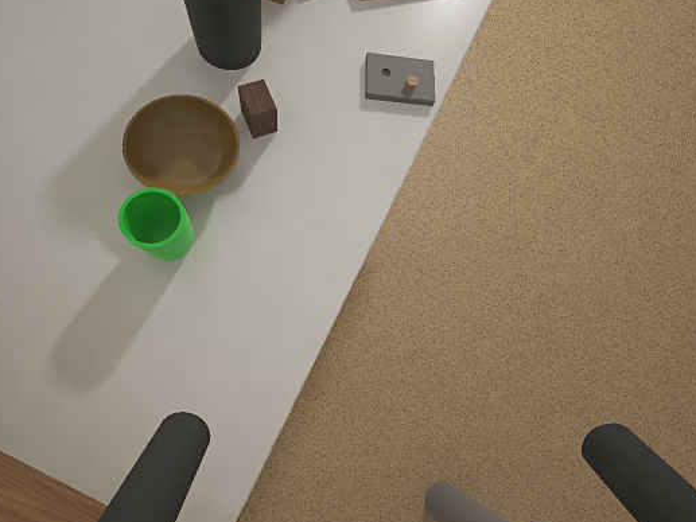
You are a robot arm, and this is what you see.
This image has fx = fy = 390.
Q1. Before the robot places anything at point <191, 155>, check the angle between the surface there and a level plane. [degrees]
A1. 0°

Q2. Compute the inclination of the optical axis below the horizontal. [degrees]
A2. 72°

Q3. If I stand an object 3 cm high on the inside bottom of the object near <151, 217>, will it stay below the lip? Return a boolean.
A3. True

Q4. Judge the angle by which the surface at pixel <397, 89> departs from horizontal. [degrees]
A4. 2°

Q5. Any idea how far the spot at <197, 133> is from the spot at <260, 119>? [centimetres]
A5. 7 cm

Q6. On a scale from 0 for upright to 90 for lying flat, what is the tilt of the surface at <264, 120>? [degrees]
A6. 1°

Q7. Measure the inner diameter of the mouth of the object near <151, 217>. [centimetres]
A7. 4 cm

